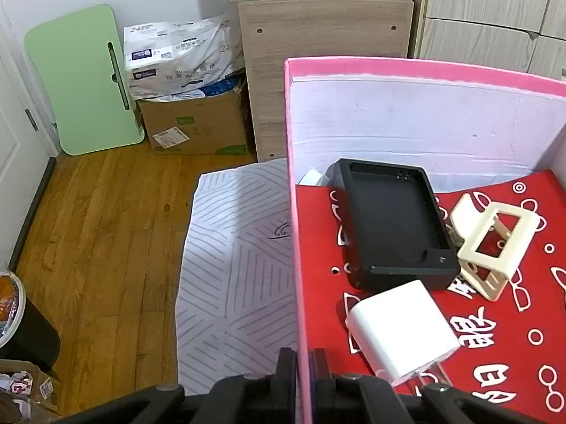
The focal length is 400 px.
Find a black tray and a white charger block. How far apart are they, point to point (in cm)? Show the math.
Black tray: pixel (392, 223), depth ≈ 21.6 cm
White charger block: pixel (403, 333), depth ≈ 16.7 cm
Offset across the image ≈ 5.3 cm
Depth offset = 21.6 - 16.7 = 4.9 cm
Straight-line distance = sqrt(offset across the image^2 + depth offset^2) = sqrt(5.3^2 + 4.9^2) = 7.2 cm
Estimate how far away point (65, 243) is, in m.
1.159
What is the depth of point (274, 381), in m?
0.105
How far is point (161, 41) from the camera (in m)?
0.975
